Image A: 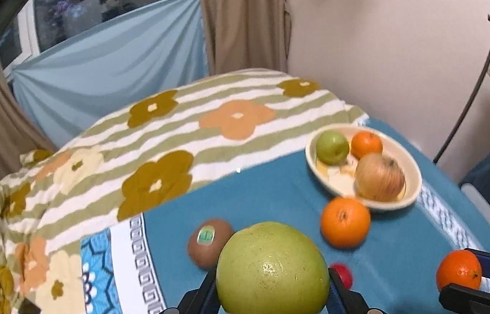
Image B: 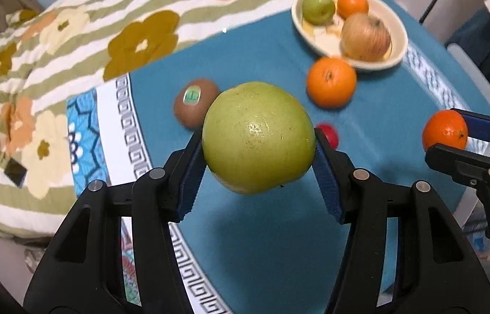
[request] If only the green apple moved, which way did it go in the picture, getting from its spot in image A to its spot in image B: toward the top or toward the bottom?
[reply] Toward the top
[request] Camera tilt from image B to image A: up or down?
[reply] Up
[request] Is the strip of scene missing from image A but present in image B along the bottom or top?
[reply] Bottom
